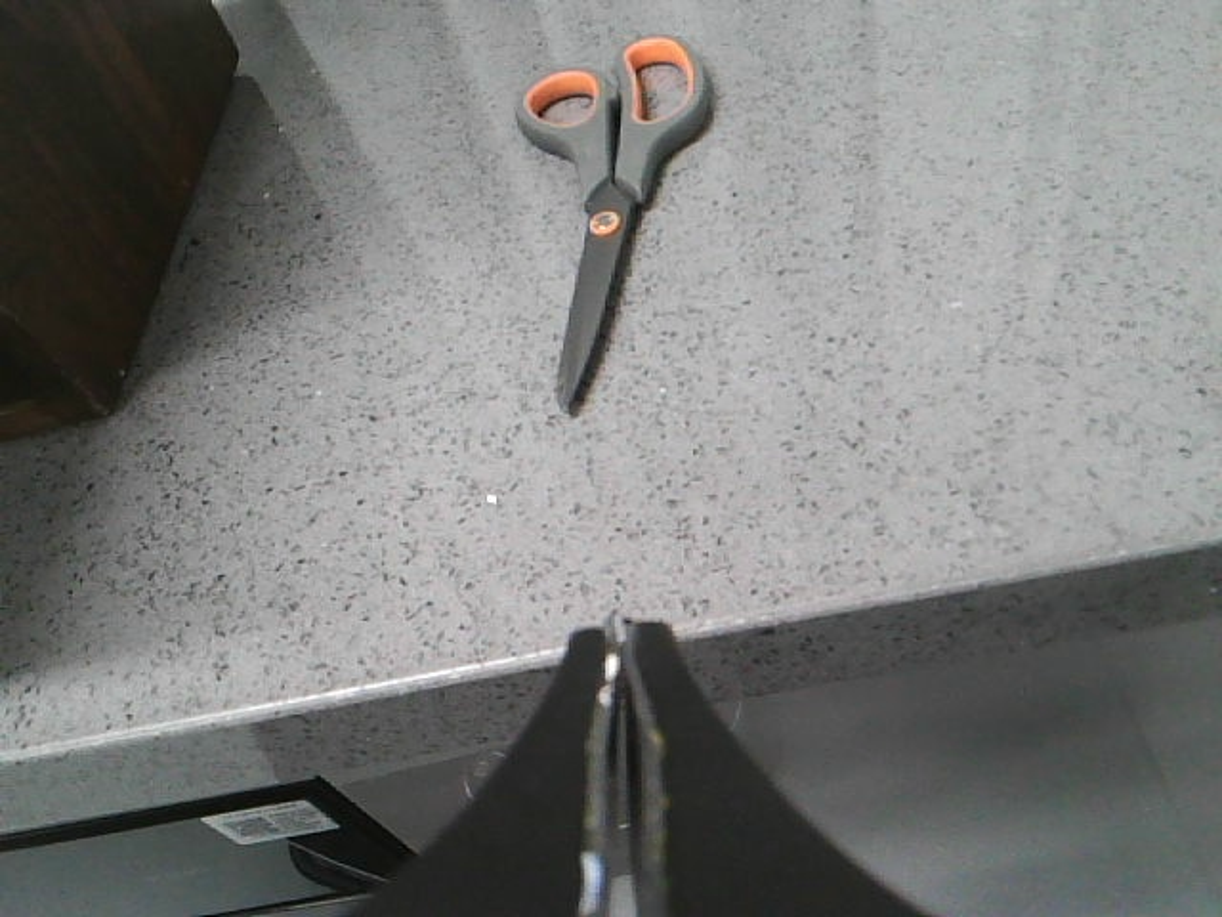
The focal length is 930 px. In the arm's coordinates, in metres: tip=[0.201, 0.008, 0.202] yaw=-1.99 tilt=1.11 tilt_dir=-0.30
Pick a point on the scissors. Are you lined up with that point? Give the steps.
Scissors: at (617, 163)
Going straight down, the gripper lands at: (748, 910)
Error right in the picture ≈ -0.014 m
Error up in the picture ≈ 0.249 m
Picture right, in the arm's axes = (cos(yaw), sin(yaw)) = (cos(-1.99), sin(-1.99)) = (-0.407, -0.913)
Picture up, in the arm's axes = (-sin(yaw), cos(yaw)) = (0.913, -0.407)
Move = error right × picture right + error up × picture up = -0.014 × (-0.407, -0.913) + 0.249 × (0.913, -0.407) = (0.233, -0.089) m
Goal = tip + move = (0.201, 0.008) + (0.233, -0.089) = (0.434, -0.081) m
Distance to move = √(0.233² + (-0.089)²) = 0.249 m
Lined up (within 0.02 m)? 0.249 ≥ 0.02, so no
